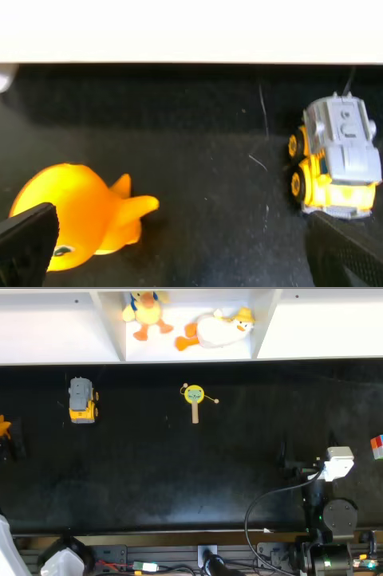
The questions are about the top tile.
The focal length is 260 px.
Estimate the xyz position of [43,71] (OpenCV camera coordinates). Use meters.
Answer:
(-0.225, -0.110, 0.372)

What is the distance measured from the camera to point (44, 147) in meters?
0.32

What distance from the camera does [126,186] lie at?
11.04 inches

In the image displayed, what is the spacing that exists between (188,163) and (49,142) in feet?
0.60

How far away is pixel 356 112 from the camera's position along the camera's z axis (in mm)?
240

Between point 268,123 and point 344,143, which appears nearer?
point 344,143

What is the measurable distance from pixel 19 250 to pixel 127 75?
0.32 meters

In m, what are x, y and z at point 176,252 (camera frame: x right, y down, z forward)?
(-0.016, 0.110, 0.259)

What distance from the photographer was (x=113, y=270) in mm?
253

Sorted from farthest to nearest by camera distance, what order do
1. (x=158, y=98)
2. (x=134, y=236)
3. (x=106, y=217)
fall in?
(x=158, y=98) → (x=134, y=236) → (x=106, y=217)

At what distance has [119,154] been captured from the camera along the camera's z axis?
30.9 centimetres

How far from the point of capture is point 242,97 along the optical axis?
1.094 feet

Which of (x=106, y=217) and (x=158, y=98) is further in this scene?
(x=158, y=98)

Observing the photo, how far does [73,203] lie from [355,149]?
0.723 feet

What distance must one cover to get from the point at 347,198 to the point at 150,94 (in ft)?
0.80

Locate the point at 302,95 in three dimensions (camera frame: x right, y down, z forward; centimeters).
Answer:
(13.4, -5.9, 33.1)

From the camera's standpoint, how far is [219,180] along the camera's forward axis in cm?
28.9

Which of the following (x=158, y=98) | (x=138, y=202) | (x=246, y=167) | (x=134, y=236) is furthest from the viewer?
(x=158, y=98)

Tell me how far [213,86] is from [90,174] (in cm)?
22.0

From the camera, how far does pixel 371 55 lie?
24.7 centimetres

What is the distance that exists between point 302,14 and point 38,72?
35.8 cm

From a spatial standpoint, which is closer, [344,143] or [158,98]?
[344,143]

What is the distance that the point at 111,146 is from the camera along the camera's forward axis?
313 mm
